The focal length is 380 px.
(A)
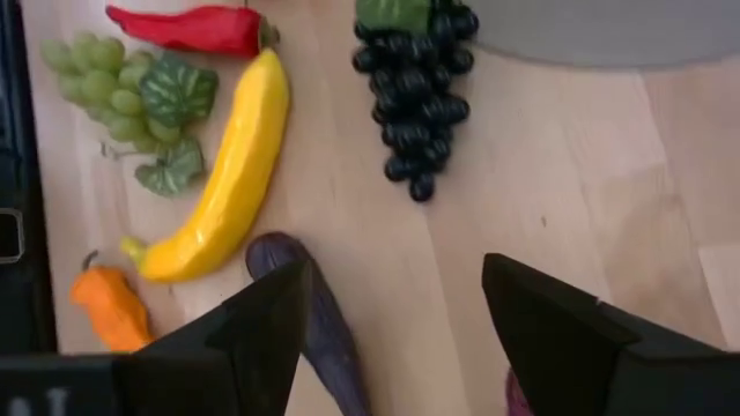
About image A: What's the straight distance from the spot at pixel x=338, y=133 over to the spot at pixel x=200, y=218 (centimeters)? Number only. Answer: 10.8
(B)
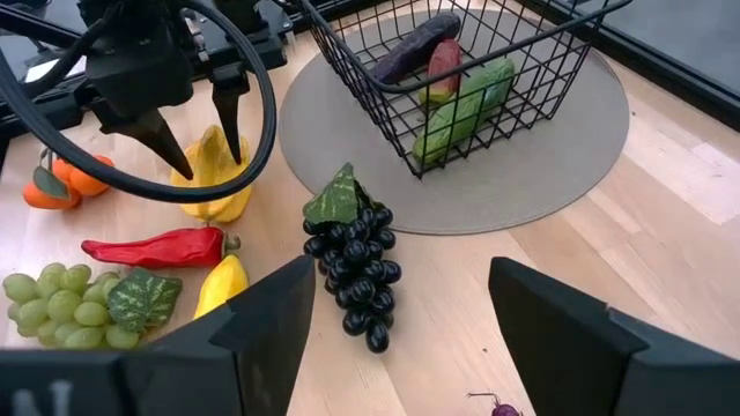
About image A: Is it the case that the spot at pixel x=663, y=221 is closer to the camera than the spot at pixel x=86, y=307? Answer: Yes.
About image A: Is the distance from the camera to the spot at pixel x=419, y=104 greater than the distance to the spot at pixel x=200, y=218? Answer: No.
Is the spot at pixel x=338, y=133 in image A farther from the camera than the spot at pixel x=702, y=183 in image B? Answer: No.
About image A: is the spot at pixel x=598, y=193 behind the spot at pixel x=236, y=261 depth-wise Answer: No.
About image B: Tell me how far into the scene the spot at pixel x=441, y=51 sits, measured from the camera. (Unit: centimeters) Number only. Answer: 42.2
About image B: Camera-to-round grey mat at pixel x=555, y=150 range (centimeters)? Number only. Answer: 35.7
